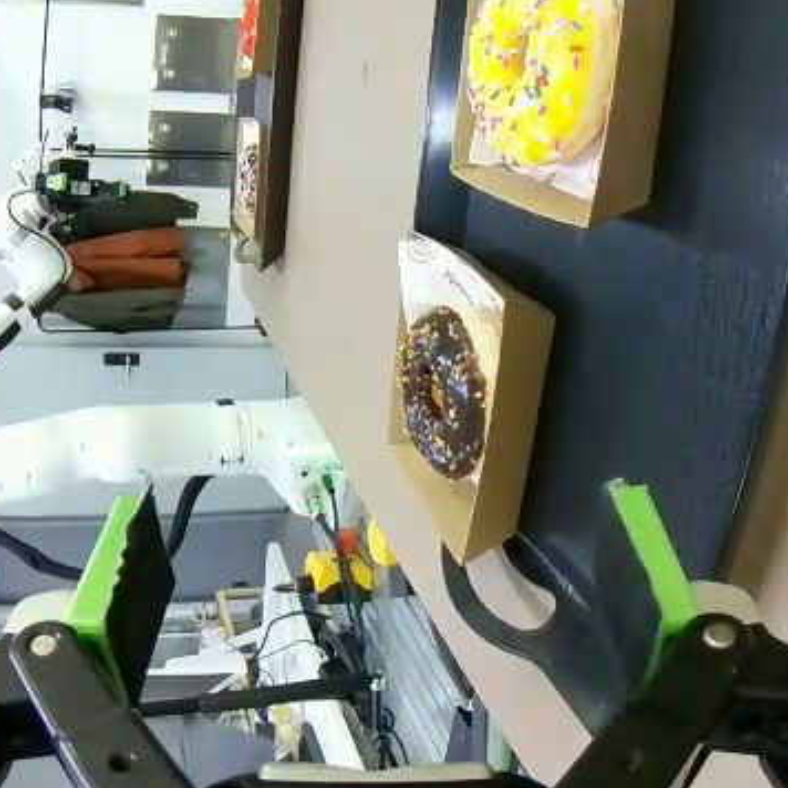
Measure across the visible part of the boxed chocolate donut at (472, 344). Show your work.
Physical span ~ 15.6 cm
Edge pixels: (459, 558), (477, 264)
Span in pixels = sqrt((477 - 459)**2 + (558 - 264)**2) = 295 px
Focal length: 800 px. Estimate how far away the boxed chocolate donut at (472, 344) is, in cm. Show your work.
Depth = focal length * physical span / span in pixels = 800 * 15.6 / 295 = 42.3 cm
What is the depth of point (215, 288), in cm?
454.0
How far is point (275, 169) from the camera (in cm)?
93.7
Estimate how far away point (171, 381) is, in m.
4.564
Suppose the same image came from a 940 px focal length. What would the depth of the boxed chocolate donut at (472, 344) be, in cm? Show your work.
Depth = focal length * physical span / span in pixels = 940 * 15.6 / 295 = 49.7 cm
